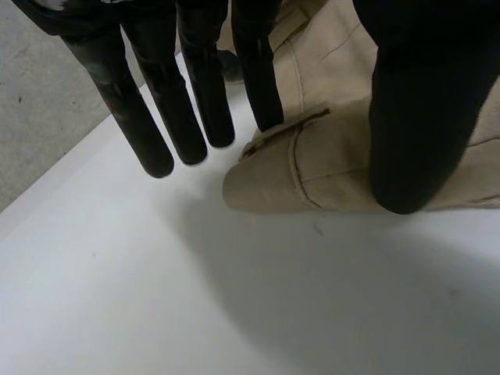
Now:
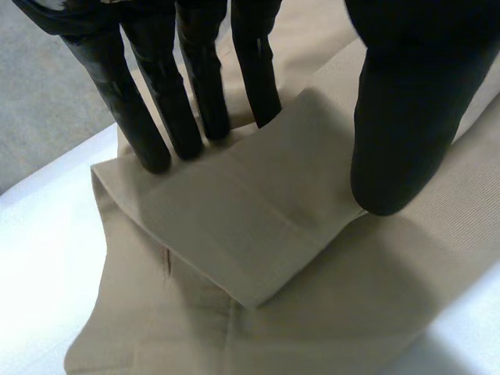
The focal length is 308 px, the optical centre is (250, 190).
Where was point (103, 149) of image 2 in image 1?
[26, 218]
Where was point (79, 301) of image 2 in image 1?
out of view
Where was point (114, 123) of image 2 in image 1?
[40, 178]
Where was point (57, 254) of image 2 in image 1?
out of view
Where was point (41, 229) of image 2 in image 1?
out of view
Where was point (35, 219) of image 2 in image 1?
out of view
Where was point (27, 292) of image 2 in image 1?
out of view
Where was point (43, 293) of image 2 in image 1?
out of view
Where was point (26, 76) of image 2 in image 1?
out of view
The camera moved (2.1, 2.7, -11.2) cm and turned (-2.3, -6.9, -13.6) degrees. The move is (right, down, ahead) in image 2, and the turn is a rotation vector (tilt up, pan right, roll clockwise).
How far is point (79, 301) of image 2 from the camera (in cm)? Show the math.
Same point in image 1: out of view, so can't triangulate
Depth ≈ 21.8 cm
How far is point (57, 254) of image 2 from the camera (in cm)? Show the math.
Same point in image 1: out of view, so can't triangulate
Depth ≈ 29.1 cm
